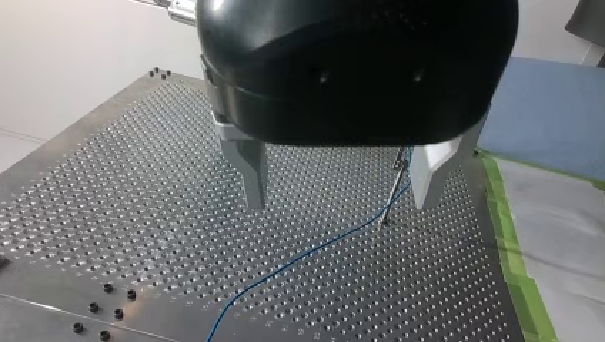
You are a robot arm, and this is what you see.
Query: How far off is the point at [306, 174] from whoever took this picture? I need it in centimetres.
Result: 81.6 centimetres.
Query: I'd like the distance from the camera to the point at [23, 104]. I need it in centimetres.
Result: 181.1 centimetres.
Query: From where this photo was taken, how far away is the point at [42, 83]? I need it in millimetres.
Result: 1733 millimetres.
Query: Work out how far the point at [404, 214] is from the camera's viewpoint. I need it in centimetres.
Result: 76.8 centimetres.
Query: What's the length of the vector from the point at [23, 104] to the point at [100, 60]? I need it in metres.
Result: 0.472 metres.
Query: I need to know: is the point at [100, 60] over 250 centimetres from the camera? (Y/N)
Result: N.
